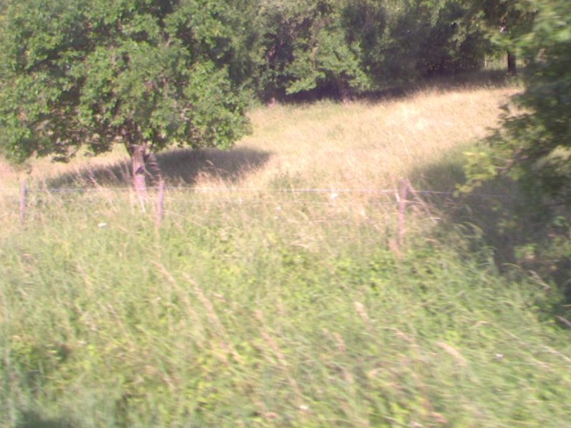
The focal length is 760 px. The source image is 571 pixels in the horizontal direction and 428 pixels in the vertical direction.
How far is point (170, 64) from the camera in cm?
1379

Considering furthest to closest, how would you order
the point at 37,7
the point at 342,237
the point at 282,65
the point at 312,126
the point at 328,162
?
the point at 282,65, the point at 312,126, the point at 328,162, the point at 37,7, the point at 342,237

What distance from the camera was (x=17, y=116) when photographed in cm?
1414

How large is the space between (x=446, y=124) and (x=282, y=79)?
22481 millimetres

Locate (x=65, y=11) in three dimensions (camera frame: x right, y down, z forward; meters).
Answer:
(-4.00, -3.56, 13.91)

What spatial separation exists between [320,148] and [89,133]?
9.17 meters

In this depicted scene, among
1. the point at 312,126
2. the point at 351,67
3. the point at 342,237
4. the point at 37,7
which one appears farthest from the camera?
the point at 351,67

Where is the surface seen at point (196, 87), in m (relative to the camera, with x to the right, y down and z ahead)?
(-1.71, -2.36, 14.65)

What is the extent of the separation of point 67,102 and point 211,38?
151 inches

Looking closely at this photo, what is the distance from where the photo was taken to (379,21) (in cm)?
3637

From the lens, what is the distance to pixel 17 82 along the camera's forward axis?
1443 centimetres

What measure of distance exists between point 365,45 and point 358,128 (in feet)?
31.4

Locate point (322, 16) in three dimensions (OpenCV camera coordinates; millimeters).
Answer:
(1881, -9432, 36949)

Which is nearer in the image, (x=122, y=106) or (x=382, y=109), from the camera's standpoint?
(x=122, y=106)

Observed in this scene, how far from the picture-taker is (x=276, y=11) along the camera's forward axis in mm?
36865

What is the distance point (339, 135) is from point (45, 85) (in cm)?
1485

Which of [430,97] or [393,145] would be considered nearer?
[393,145]

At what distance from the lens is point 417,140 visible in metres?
21.1

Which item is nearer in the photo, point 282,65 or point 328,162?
point 328,162

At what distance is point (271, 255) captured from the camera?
759 centimetres

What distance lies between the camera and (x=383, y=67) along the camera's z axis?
116ft

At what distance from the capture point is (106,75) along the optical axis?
13.8 m

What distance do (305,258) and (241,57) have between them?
9.77m
